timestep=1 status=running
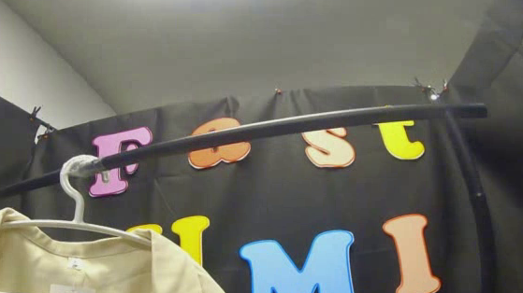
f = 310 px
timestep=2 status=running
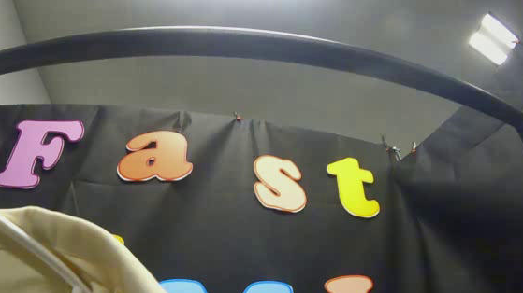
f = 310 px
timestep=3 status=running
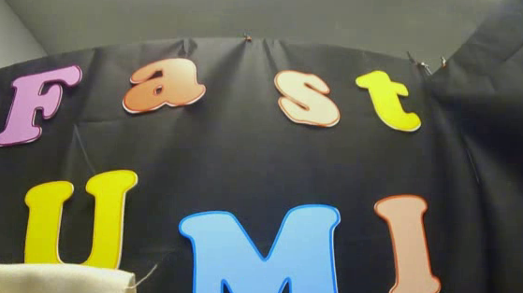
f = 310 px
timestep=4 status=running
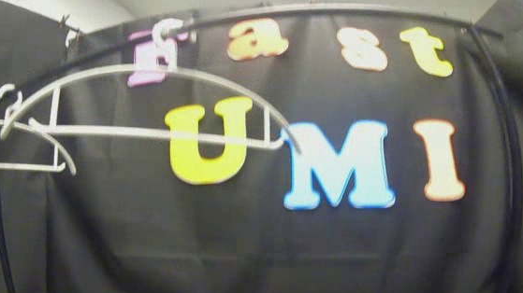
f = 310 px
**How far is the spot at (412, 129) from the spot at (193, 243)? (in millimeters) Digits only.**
838

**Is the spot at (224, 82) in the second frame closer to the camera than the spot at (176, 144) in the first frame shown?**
No.

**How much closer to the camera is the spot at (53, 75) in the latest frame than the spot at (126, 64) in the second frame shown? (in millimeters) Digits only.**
1776

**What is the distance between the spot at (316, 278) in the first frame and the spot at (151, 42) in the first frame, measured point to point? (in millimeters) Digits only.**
2353

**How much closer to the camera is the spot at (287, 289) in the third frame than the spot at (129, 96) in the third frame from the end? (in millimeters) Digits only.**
1931

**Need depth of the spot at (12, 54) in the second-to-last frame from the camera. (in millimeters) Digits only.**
1615

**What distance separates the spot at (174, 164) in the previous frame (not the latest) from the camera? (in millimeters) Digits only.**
645

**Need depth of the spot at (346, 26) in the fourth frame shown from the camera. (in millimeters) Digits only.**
1094

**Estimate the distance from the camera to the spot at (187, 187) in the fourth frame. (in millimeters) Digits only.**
877

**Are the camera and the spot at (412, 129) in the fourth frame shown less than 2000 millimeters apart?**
Yes.

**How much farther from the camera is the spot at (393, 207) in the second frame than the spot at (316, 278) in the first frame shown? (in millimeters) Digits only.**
237

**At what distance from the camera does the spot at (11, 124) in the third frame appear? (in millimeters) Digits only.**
660

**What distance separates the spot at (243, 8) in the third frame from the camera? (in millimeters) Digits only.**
2133

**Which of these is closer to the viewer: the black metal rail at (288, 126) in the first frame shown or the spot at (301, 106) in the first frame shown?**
black metal rail at (288, 126) in the first frame shown

